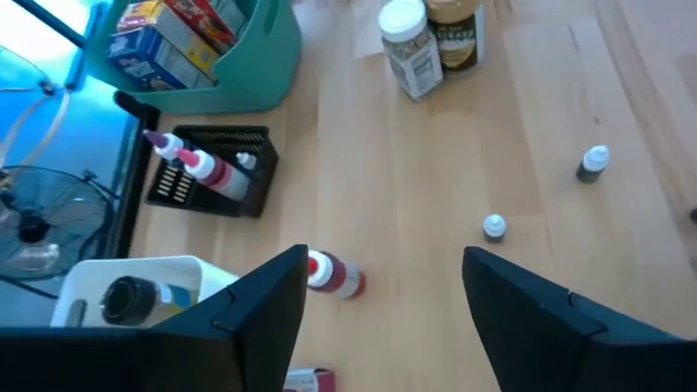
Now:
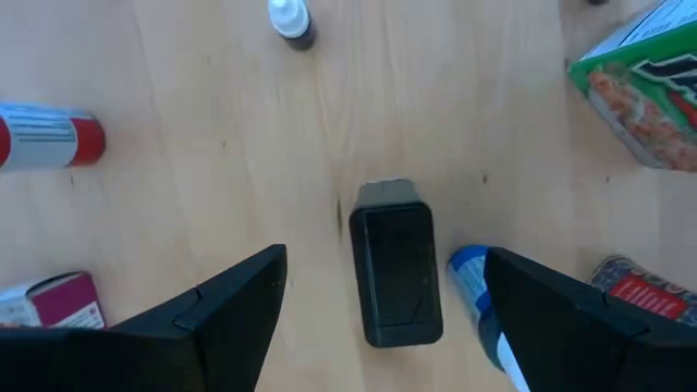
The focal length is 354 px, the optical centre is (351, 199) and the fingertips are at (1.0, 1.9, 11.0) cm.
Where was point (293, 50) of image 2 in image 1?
[488, 242]
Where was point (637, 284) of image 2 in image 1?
out of view
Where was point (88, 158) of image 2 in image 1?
[357, 295]
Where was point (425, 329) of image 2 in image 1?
out of view
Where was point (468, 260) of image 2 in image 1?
out of view
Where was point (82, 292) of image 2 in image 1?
[331, 384]
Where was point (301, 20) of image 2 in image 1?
[502, 229]
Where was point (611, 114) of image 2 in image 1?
out of view
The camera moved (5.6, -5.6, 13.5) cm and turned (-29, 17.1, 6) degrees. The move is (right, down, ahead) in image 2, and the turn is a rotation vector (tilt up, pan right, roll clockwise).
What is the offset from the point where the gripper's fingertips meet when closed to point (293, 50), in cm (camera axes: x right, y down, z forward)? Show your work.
In image 1: (488, 242)
Lens distortion: small
Without the rotation = (488, 242) rotated by (29, -17.1, -6) degrees = (374, 48)
Disparity in x = 374 - 293 = 81 px
Pixels from centre = 374 - 351 = 23 px
Depth = (focal length * move right - pixels from centre * move ahead) / disparity = (354 * 5.6 - 23 * 13.5) / 81 = (1982.4 - 310.5) / 81 = 1671.9 / 81 = 20.6 cm
Right of the camera = (x - centre x) * depth / focal length = (293 - 351) * 20.6 / 354 = -3.4 cm
Down from the camera = (y - centre y) * depth / focal length = (50 - 199) * 20.6 / 354 = -8.7 cm
From the fingertips = (right, down, depth) - fingertips = (-3.4, -8.7, 20.6) - (1.0, 1.9, 11.0) = (-4.4, -10.6, 9.6) cm
Between the fingers? no
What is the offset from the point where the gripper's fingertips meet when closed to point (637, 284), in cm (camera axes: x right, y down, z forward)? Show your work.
In image 1: out of view, so can't triangulate
Depth: about 18.0 cm
Right of the camera: about 14.8 cm
Down from the camera: about 4.4 cm
From the fingertips = (right, down, depth) - fingertips = (14.8, 4.4, 18.0) - (1.0, 1.9, 11.0) = (13.8, 2.5, 7.0) cm
Between the fingers? no
